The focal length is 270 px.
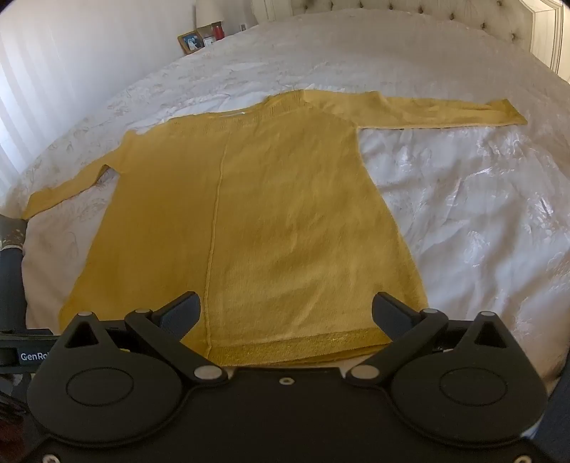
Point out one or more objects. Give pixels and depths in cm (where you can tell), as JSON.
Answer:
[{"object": "tufted headboard", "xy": [427, 10]}, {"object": "red candle", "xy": [217, 30], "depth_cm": 117.9}]

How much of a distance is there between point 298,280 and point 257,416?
0.177 m

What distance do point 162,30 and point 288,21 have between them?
89.7cm

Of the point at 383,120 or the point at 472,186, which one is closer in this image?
the point at 472,186

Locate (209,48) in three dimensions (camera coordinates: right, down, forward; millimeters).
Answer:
(-340, -805, 881)

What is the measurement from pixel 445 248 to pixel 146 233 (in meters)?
0.323

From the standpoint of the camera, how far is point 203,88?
575 mm

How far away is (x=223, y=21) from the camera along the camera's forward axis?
4.206ft

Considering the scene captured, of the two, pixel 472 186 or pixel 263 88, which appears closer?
pixel 472 186

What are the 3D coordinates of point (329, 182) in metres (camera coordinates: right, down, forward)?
(0.044, -0.061, 0.289)

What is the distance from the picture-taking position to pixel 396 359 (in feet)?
0.201

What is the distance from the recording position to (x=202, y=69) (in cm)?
70.7

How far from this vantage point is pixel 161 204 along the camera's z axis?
31.1 cm

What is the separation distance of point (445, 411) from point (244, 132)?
0.417 metres

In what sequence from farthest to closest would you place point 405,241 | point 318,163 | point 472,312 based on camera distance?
point 318,163, point 405,241, point 472,312

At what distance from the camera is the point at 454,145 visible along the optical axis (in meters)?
0.315

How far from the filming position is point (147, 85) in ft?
2.322

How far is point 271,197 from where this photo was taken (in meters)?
0.286
